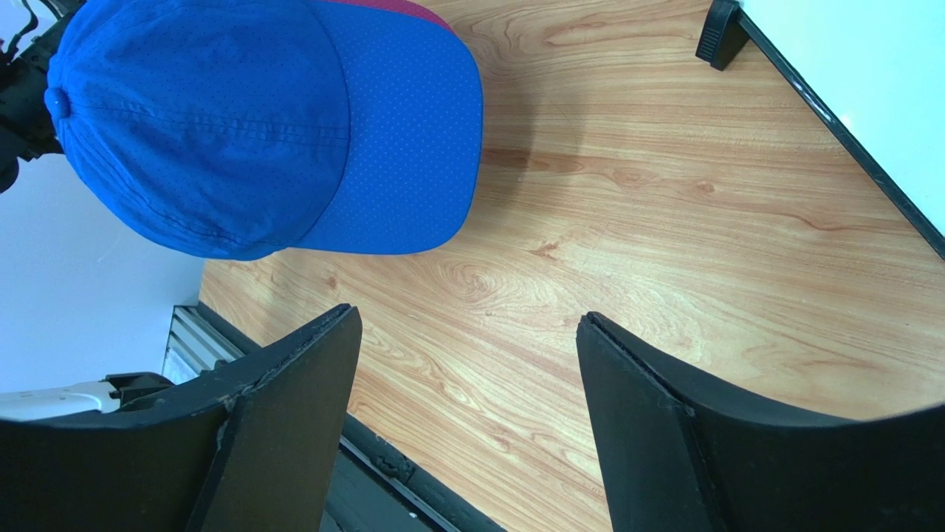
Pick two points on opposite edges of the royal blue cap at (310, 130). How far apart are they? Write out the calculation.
Physical size ≈ 23.5 cm
Opposite edges: (55, 130), (483, 130)
Size in the image = 483 − 55 = 428 px
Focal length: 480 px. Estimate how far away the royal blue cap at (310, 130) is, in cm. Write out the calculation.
Distance from the camera = focal length × physical size / size in the image = 480 × 23.5 / 428 = 26.4 cm
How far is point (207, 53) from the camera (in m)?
0.251
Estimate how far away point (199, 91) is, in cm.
24.5
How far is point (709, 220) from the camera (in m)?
0.273
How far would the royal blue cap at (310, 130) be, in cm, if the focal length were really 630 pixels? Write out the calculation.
Distance from the camera = focal length × physical size / size in the image = 630 × 23.5 / 428 = 34.6 cm
